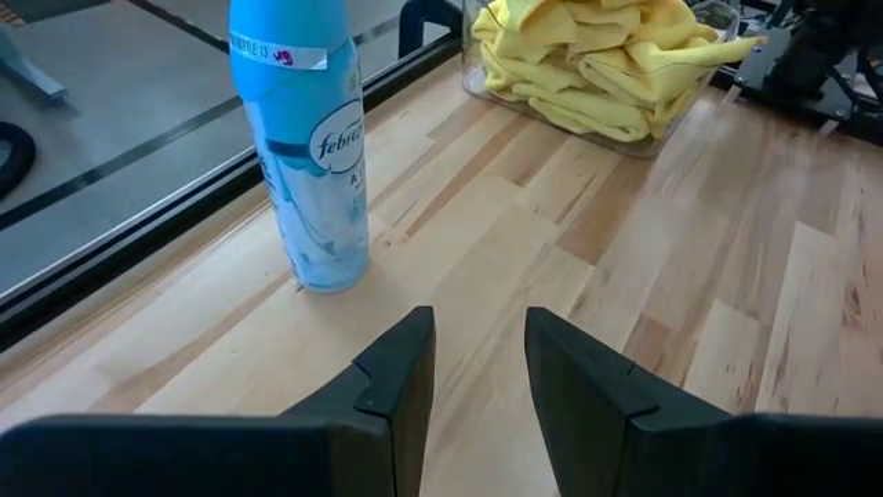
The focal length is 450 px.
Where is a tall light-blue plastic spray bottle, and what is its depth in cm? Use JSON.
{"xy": [293, 49], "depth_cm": 18.6}
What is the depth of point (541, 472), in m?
0.26
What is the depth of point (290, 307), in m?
0.31
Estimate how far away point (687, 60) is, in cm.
37.7
